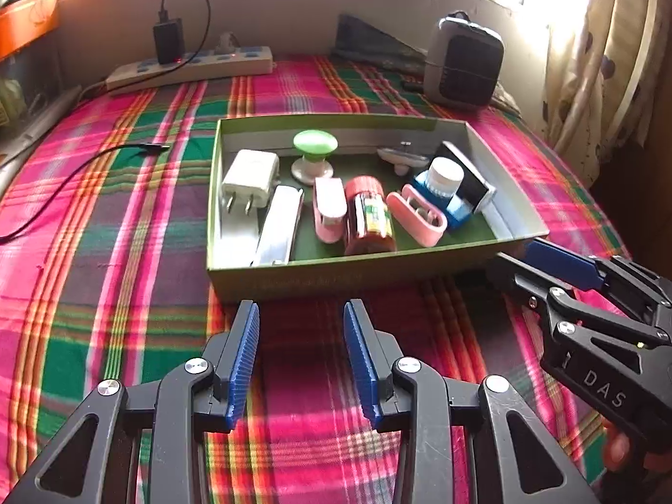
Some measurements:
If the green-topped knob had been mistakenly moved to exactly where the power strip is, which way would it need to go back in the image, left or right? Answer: Right
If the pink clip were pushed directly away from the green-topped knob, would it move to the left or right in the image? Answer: Right
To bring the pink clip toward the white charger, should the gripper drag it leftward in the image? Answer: Yes
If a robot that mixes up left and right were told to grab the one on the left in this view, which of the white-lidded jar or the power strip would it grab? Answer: The white-lidded jar
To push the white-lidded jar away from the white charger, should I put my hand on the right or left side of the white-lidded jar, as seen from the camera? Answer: Left
